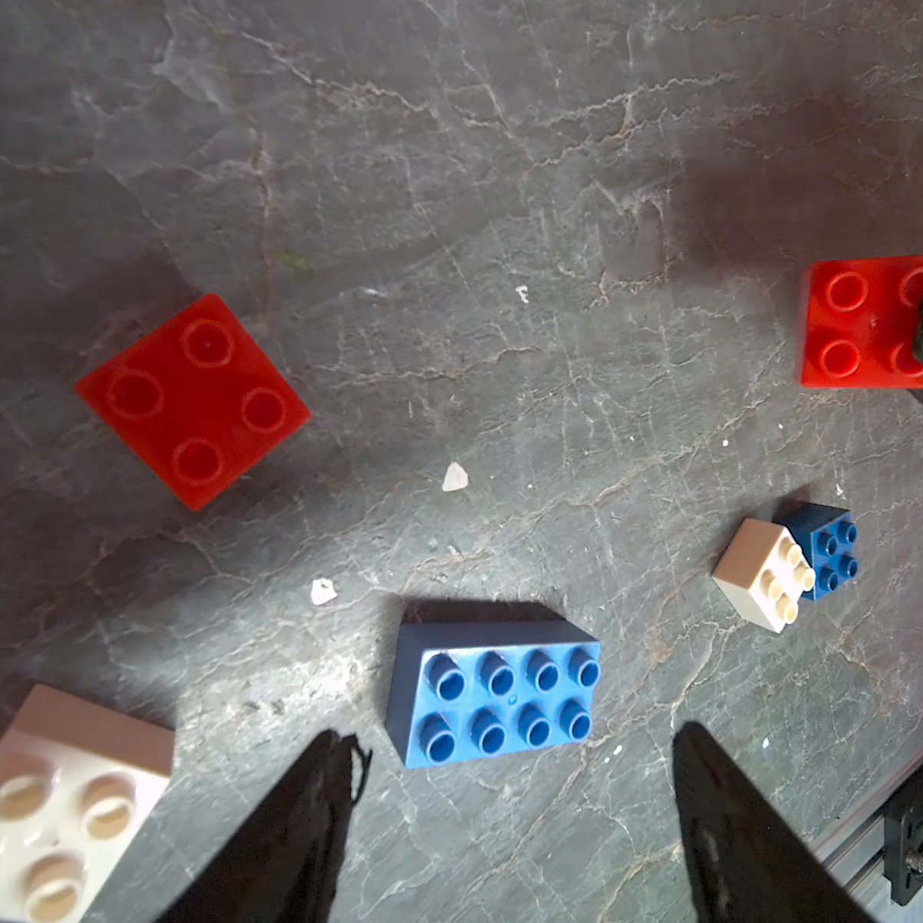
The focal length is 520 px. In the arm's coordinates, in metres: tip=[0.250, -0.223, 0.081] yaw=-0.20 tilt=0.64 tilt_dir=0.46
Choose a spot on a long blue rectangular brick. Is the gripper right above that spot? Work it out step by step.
Long blue rectangular brick: at (498, 695)
Where the gripper would land: (396, 623)
Offset right in the picture ≈ 0.023 m
Offset up in the picture ≈ -0.018 m
Picture right, in the arm's axes = (cos(yaw), sin(yaw)) = (cos(-0.20), sin(-0.20)) = (0.980, -0.199)
Picture up, in the arm's axes = (-sin(yaw), cos(yaw)) = (0.199, 0.980)
Move = offset right × picture right + offset up × picture up = 0.023 × (0.980, -0.199) + (-0.018) × (0.199, 0.980) = (0.019, -0.022) m
Target = tip + move = (0.250, -0.223) + (0.019, -0.022) = (0.269, -0.245) m
Length of the move = √(0.019² + (-0.022)²) = 0.029 m
Lined up (within 0.02 m)? 0.029 ≥ 0.02, so no
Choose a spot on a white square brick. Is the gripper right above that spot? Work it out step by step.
White square brick: at (34, 806)
Where the gripper would land: (396, 623)
Offset right in the picture ≈ -0.077 m
Offset up in the picture ≈ -0.012 m
Picture right, in the arm's axes = (cos(yaw), sin(yaw)) = (cos(-0.20), sin(-0.20)) = (0.980, -0.199)
Picture up, in the arm's axes = (-sin(yaw), cos(yaw)) = (0.199, 0.980)
Move = offset right × picture right + offset up × picture up = -0.077 × (0.980, -0.199) + (-0.012) × (0.199, 0.980) = (-0.078, 0.004) m
Target = tip + move = (0.250, -0.223) + (-0.078, 0.004) = (0.172, -0.219) m
Length of the move = √((-0.078)² + 0.004²) = 0.078 m
Lined up (within 0.02 m)? 0.078 ≥ 0.02, so no
